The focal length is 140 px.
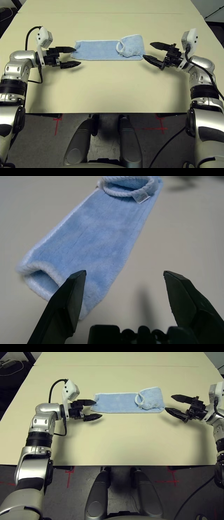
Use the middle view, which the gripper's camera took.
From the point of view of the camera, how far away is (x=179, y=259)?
205mm

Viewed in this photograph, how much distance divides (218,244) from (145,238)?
122 millimetres

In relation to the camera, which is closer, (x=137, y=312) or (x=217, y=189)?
(x=137, y=312)

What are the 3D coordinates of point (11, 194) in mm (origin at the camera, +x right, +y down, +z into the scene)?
(-204, -135, 280)

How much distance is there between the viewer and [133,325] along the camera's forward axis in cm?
14.9

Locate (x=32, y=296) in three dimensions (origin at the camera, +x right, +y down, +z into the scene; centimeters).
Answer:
(-9.3, 4.1, 16.1)

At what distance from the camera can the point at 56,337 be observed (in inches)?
2.92

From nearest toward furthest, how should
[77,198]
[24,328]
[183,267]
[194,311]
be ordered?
[194,311]
[24,328]
[183,267]
[77,198]

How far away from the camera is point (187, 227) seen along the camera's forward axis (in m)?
0.251

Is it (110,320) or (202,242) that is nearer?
(110,320)

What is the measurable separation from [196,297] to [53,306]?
0.271ft

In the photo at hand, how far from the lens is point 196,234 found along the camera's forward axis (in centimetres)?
24.0

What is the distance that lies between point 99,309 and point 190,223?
0.226 m

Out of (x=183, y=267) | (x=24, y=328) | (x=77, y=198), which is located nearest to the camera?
(x=24, y=328)

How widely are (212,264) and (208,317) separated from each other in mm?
165

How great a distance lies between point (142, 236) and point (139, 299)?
109 mm

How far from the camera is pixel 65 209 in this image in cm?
25.8

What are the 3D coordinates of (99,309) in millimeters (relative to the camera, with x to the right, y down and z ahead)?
(-15, 54, 157)

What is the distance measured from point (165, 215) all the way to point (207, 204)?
117 millimetres

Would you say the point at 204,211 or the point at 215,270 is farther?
the point at 204,211

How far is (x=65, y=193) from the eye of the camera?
29.3 cm

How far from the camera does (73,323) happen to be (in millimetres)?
89

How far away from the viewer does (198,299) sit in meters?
0.081
